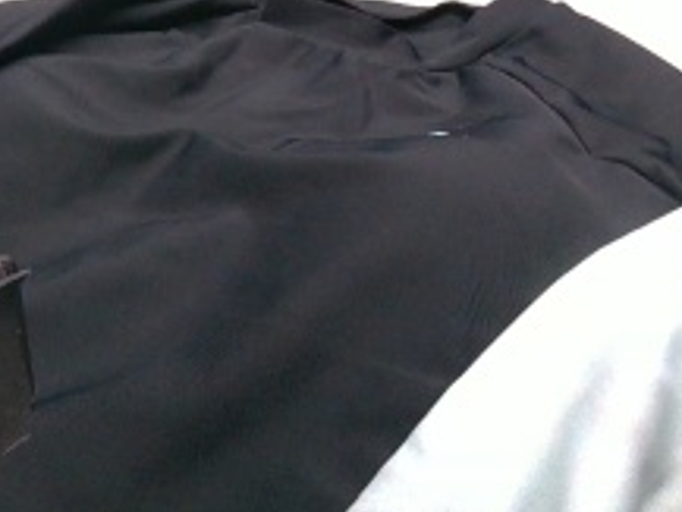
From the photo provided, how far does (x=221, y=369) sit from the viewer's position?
14.5 centimetres

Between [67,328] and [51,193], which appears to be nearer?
[67,328]

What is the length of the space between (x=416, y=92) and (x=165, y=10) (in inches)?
4.70

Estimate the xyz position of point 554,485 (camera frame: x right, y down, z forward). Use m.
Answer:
(0.037, 0.039, 0.119)

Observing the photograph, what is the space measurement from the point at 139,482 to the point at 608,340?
9.6cm

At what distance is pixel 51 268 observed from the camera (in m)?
0.170

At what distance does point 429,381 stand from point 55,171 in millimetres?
127

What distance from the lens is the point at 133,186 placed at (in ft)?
0.626

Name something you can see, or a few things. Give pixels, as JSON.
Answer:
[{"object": "tiny pale fleck", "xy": [438, 133]}]

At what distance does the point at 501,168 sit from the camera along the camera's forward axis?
0.585ft

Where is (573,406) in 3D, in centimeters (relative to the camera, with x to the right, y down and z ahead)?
(4.3, 2.8, 12.8)

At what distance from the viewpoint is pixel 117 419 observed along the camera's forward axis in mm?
139

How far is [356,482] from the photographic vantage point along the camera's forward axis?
0.127 metres

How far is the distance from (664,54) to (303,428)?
0.825ft

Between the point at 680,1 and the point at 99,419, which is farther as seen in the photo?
the point at 680,1

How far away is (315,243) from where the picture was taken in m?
0.162

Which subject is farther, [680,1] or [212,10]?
[680,1]

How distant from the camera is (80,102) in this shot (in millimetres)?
222
